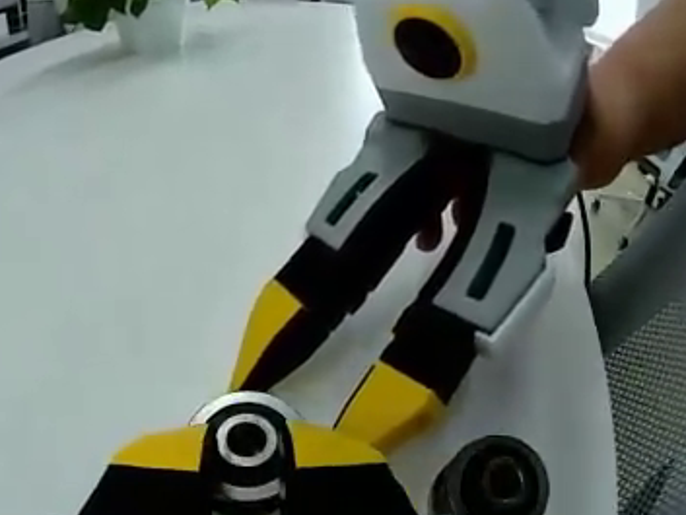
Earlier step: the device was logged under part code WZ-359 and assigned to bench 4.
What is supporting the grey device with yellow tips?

A person's hand

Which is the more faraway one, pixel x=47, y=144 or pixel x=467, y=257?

pixel x=47, y=144

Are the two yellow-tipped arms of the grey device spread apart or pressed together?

Spread apart

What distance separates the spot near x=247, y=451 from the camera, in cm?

12.4

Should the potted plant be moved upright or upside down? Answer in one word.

Upright

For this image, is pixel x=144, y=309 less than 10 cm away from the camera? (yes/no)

no

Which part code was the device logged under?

The device was logged under part code WZ-359.

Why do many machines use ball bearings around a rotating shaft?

Ball bearings reduce friction so the shaft can turn smoothly with less wear.

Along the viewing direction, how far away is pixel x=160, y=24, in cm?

58.9

